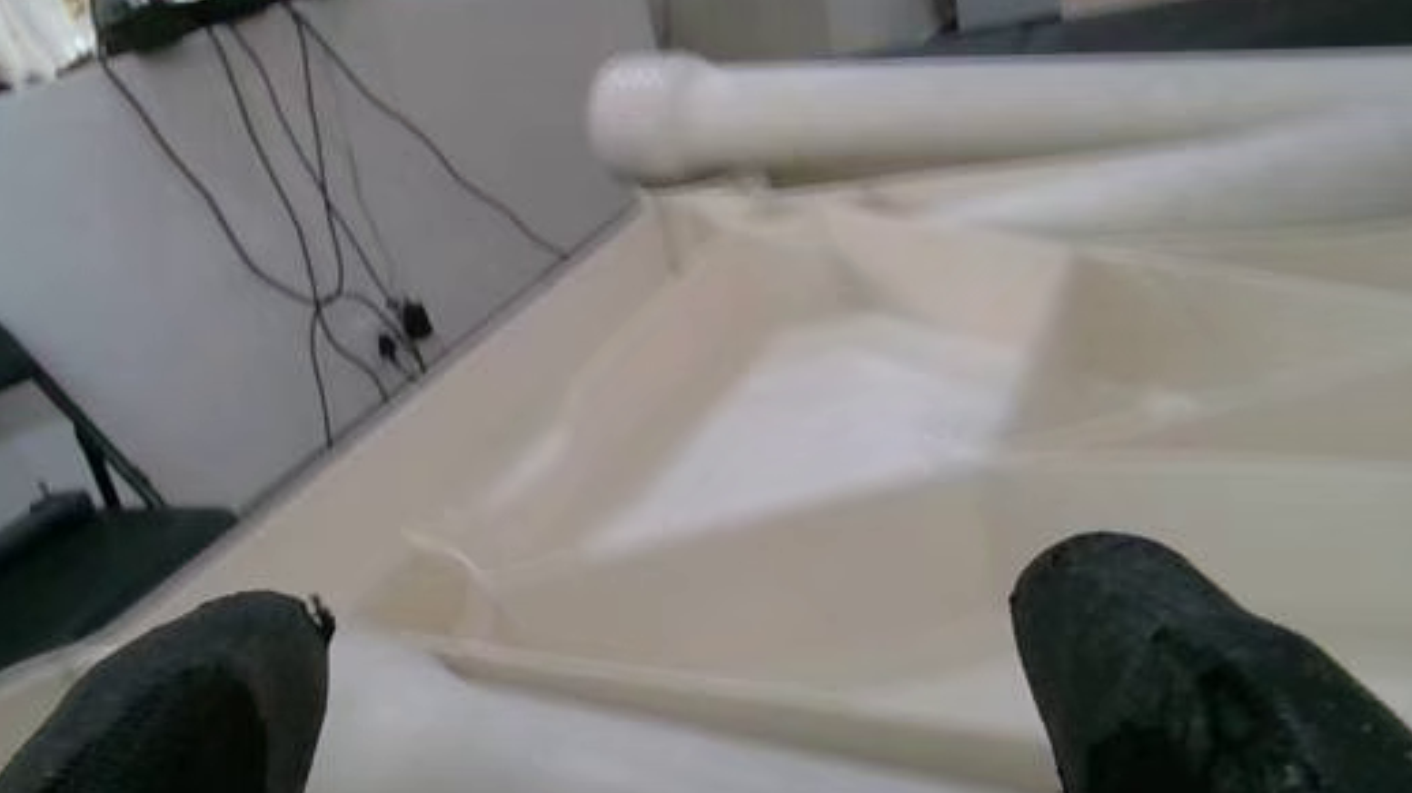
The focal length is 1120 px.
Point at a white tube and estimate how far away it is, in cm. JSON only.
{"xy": [669, 115], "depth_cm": 43.1}
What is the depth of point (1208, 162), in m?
0.31
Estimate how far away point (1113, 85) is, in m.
0.34
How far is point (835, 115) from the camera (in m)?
0.40
